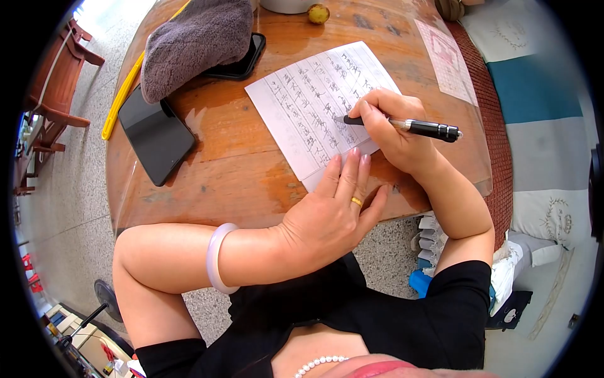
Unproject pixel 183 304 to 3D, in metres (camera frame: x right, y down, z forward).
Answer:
(-0.153, 0.137, 0.168)

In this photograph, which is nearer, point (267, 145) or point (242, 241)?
point (242, 241)

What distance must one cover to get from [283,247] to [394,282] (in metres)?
1.155

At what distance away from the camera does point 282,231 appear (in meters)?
0.174

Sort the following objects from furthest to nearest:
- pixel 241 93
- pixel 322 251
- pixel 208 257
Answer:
pixel 241 93, pixel 322 251, pixel 208 257

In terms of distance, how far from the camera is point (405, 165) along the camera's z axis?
17.8cm

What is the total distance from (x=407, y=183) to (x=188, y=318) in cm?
33.0

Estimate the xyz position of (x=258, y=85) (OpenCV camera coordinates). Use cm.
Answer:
(-6.0, -12.6, 19.8)

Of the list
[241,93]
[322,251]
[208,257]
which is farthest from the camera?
[241,93]

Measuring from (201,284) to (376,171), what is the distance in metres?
0.243

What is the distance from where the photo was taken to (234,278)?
0.498ft

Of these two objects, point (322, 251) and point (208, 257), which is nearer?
point (208, 257)

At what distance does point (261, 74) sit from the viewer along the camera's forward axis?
0.672 ft

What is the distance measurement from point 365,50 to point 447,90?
178 mm

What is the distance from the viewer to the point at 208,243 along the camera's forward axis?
14.7 centimetres

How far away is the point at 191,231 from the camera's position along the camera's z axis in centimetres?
15.9

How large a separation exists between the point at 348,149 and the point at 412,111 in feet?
0.309

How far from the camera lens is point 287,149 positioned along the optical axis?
21.1 centimetres

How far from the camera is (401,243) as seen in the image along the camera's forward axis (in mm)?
1019

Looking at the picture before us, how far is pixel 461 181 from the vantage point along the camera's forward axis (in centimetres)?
20.1

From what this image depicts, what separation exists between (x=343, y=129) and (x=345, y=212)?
10.3 centimetres

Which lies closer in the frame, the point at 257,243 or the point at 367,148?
the point at 257,243

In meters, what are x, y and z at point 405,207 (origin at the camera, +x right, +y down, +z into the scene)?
(0.133, 0.021, 0.242)
